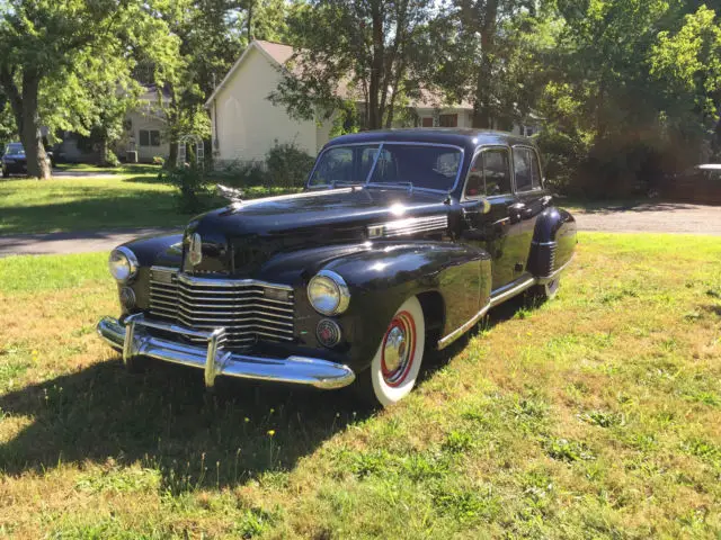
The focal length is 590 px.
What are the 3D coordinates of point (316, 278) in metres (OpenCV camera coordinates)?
(-0.24, 0.05, 3.18)

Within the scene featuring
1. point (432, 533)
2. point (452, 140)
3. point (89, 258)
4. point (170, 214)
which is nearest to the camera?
point (432, 533)

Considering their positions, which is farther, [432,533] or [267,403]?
[267,403]

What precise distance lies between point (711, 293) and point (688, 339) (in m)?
1.88

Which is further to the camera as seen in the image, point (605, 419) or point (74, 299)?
point (74, 299)

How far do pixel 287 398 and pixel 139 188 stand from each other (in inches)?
720

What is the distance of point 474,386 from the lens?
4.04m

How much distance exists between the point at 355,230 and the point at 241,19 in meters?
32.0

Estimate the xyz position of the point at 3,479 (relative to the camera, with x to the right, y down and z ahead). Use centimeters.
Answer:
(-175, 103, 288)

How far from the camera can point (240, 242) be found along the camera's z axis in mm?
3438

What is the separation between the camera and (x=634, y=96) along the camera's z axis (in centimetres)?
1944

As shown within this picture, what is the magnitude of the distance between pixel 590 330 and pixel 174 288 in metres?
3.66

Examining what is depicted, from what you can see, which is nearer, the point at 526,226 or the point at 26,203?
the point at 526,226

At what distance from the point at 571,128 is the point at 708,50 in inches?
201

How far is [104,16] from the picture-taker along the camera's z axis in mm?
18422

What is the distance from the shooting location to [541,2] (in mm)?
19891

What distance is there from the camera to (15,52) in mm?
17047

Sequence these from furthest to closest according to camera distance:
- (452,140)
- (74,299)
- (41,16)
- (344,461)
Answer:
(41,16), (74,299), (452,140), (344,461)

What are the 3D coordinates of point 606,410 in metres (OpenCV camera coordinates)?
(1.57, 0.90, 3.74)

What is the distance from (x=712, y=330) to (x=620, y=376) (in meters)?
1.64

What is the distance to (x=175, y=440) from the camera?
3.29 metres

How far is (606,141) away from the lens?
20266mm

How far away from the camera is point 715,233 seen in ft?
39.5
